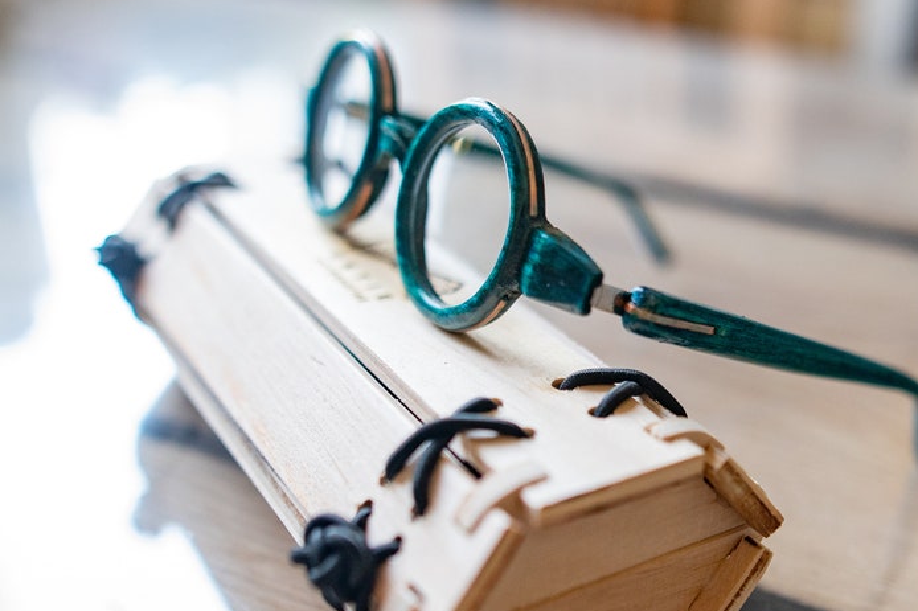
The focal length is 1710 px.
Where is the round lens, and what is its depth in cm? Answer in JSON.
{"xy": [464, 214], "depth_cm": 40.2}
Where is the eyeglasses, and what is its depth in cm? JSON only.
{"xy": [528, 238], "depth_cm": 32.2}
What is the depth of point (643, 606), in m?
0.30
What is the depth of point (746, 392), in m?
0.42
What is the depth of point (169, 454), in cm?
37.8
